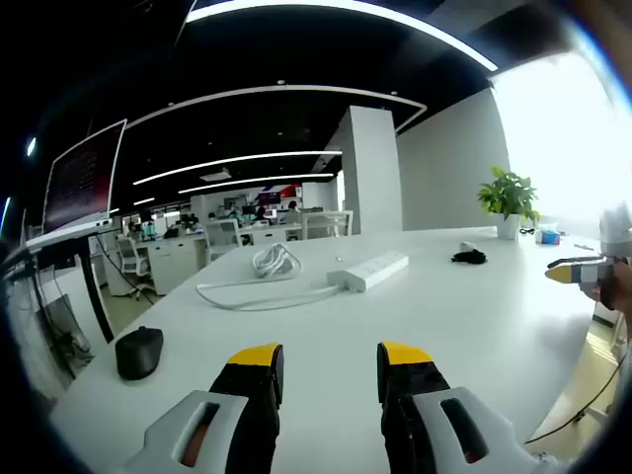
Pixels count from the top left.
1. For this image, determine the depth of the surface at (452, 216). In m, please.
2.61 metres
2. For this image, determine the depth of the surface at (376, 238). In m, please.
1.00 metres
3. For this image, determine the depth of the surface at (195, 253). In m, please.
2.08 metres
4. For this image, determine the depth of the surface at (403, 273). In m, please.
0.44 metres
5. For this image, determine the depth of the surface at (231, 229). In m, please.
2.07 metres
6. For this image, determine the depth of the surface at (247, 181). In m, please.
4.56 metres
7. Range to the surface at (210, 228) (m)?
2.04 metres
